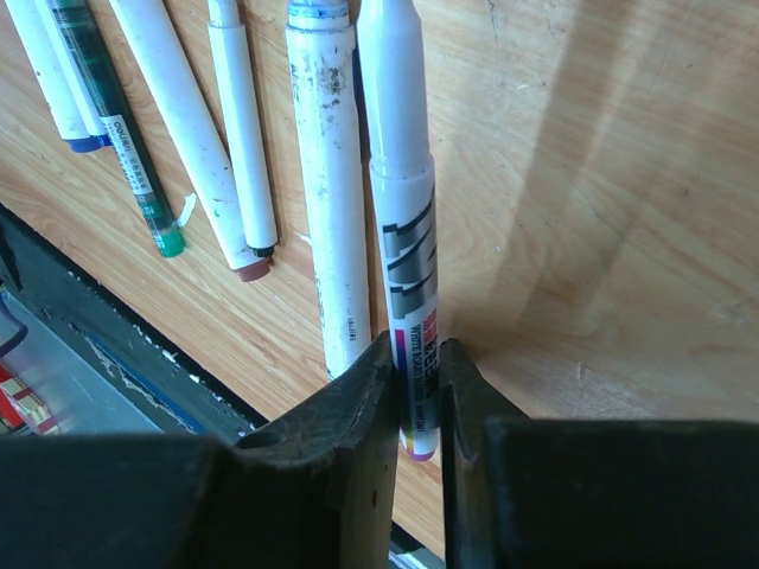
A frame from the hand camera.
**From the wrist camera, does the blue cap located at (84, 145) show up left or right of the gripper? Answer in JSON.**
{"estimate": "left"}

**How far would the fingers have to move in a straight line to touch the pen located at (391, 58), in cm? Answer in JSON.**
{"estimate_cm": 9.2}

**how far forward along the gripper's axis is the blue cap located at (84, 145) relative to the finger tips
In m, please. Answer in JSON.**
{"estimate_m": 0.087}

